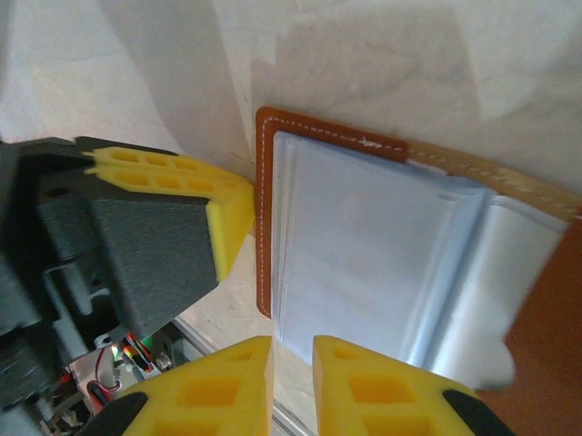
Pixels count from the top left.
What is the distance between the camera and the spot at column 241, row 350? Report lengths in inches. 3.2in, roughly.
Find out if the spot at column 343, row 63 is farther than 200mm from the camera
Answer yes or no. no
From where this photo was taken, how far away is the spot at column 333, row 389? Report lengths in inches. Somewhere near 2.5in.
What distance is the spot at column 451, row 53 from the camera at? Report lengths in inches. Looks like 3.5in.
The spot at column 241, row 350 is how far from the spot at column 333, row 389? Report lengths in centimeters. ~2.6cm
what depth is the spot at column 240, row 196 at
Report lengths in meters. 0.136m or so.
